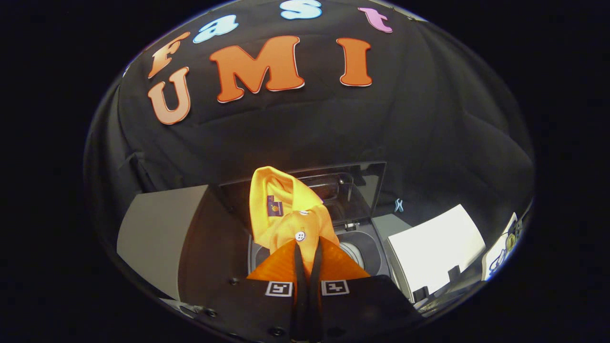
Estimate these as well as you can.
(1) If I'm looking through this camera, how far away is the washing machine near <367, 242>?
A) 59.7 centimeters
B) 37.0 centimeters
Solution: B
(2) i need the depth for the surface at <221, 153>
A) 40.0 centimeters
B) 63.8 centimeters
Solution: B
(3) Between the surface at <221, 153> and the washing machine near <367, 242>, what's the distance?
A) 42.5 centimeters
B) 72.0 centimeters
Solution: B
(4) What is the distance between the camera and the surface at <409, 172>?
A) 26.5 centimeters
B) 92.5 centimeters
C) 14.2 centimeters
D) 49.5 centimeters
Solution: B
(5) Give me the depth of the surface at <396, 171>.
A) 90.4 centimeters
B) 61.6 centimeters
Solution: A
